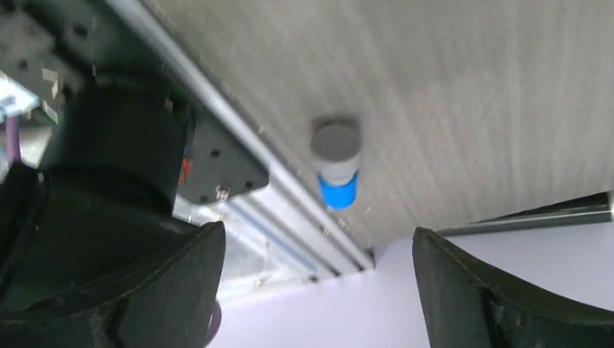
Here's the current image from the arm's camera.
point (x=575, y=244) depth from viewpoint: 14.1 in.
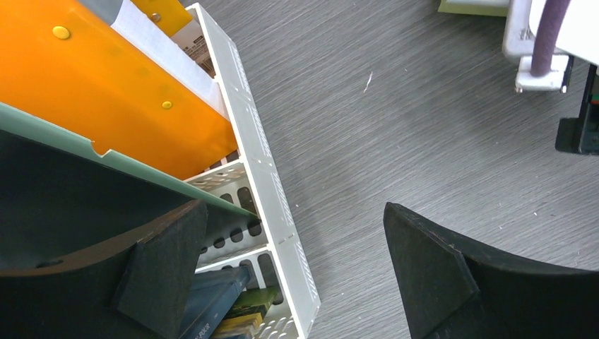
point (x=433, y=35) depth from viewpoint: 13.1 in.
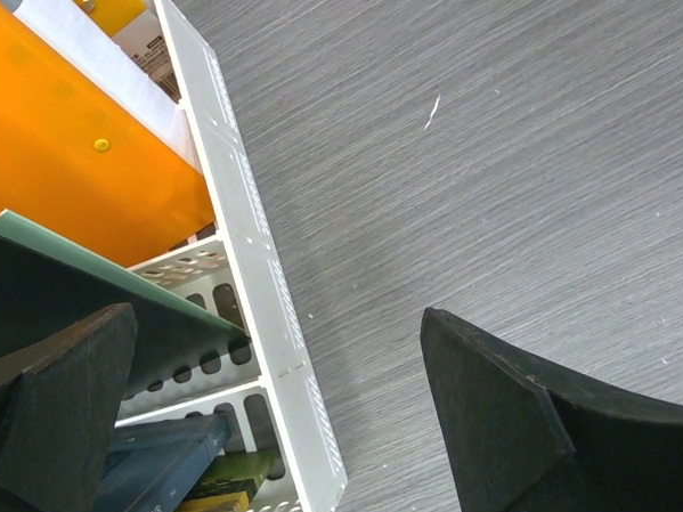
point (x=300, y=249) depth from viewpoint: 13.6 in.
